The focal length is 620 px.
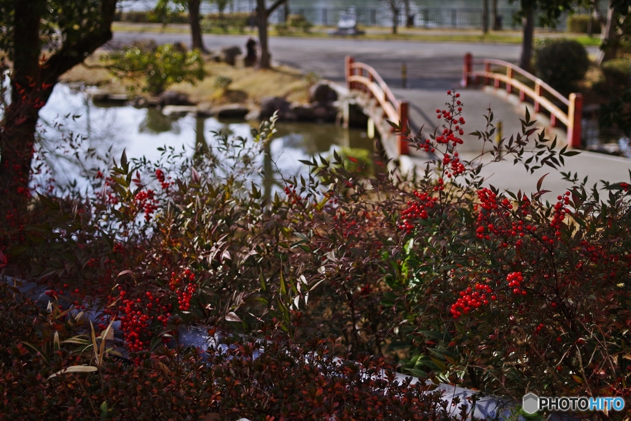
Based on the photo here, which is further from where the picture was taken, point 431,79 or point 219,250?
point 431,79

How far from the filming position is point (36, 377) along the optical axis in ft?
9.16

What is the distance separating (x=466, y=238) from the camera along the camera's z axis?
3.12 metres

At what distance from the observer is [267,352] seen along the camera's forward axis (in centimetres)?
299

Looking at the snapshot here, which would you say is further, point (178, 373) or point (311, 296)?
point (311, 296)

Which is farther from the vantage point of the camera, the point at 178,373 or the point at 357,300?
the point at 357,300

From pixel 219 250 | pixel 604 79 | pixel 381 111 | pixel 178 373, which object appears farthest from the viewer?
pixel 604 79

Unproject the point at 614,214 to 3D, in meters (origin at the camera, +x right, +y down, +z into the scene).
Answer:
(1.58, 0.02, 3.28)

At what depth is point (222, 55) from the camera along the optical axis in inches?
1096

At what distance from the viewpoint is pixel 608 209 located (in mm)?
3324

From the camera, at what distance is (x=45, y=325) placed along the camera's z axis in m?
3.09

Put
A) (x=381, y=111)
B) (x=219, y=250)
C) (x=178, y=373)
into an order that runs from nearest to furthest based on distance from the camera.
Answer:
(x=178, y=373), (x=219, y=250), (x=381, y=111)

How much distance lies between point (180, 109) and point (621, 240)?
21617mm

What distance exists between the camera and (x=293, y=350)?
3008 millimetres

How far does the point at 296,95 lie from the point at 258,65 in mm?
3961

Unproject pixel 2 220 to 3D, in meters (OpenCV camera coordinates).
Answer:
(-2.37, 0.08, 4.68)

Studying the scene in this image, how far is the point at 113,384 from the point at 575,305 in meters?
2.14

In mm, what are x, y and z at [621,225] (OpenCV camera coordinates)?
(1557, 78, 3146)

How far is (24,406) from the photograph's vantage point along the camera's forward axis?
2.71 meters

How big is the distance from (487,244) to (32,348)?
7.74 feet

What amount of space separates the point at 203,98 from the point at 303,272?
21.7m

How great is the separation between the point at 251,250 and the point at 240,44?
30.8 m

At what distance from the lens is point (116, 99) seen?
25297 mm
